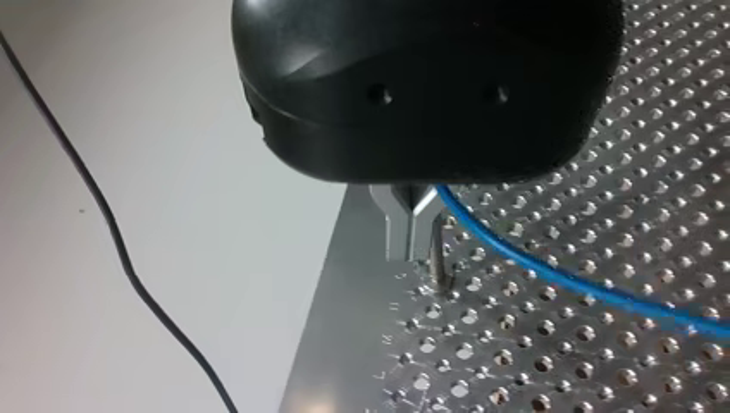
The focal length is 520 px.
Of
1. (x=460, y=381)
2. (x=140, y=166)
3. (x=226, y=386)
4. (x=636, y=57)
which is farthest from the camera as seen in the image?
(x=140, y=166)

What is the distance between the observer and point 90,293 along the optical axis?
0.346m

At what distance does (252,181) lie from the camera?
14.77 inches

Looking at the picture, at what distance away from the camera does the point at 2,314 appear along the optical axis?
0.346 m

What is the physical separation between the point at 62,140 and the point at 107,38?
285mm

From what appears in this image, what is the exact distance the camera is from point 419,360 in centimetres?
28.3

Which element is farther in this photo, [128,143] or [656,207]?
[128,143]

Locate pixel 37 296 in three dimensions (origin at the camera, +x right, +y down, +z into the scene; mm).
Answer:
(-223, 50, 351)

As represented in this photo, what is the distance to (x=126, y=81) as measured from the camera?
0.462m

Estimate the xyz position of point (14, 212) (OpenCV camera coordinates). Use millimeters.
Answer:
(-269, -8, 395)

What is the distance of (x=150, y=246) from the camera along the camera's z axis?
0.357 m

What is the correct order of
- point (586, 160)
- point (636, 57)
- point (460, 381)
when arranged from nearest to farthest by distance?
point (460, 381)
point (586, 160)
point (636, 57)

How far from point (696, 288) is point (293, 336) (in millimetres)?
222

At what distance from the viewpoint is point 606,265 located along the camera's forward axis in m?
0.295

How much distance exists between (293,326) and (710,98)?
1.005 ft

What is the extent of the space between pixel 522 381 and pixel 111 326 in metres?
0.249

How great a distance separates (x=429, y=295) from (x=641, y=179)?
149 millimetres

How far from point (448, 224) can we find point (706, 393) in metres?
0.159

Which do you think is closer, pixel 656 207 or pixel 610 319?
pixel 610 319

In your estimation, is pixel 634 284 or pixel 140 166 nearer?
pixel 634 284

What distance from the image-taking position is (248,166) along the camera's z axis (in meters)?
0.384

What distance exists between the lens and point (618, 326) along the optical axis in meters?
0.276

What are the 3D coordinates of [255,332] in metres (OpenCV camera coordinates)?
(-0.068, 0.065, 0.310)
